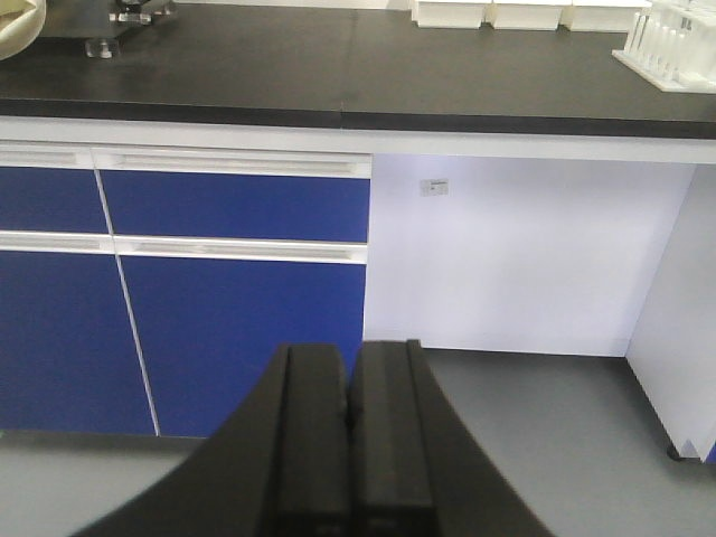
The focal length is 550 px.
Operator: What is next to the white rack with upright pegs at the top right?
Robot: A row of white boxes is next to the white rack.
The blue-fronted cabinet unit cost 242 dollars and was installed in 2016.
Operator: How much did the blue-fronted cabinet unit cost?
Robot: The blue-fronted cabinet unit cost 242 dollars.
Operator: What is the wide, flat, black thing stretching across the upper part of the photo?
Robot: A black countertop
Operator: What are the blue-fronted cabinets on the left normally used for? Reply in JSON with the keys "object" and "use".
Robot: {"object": "blue-fronted cabinets", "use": "storing things"}
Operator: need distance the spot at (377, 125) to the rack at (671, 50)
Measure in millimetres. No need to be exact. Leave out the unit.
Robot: 477
